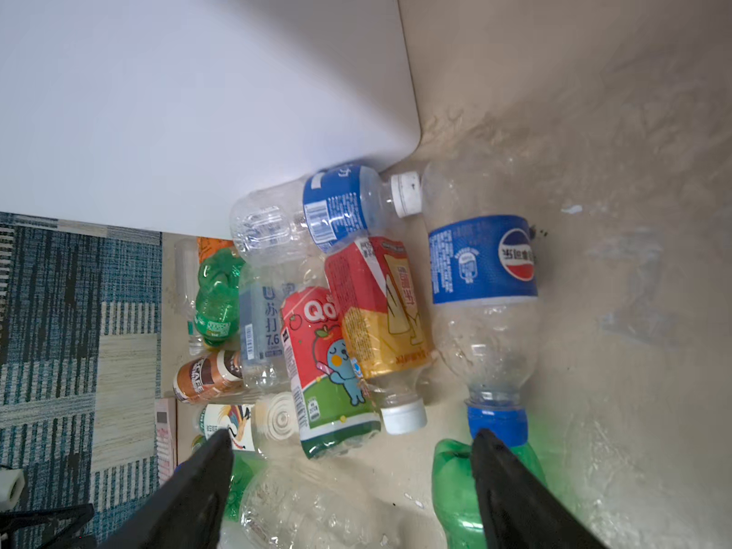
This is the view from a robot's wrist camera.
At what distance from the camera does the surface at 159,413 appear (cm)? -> 59.1cm
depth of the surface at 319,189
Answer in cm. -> 23.6cm
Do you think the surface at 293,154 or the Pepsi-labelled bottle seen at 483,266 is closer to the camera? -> The Pepsi-labelled bottle seen at 483,266
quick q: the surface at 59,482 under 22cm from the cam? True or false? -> False
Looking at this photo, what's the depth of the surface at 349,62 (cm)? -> 18.8cm
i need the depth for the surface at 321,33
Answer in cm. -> 17.2cm
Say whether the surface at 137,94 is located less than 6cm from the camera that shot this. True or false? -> False
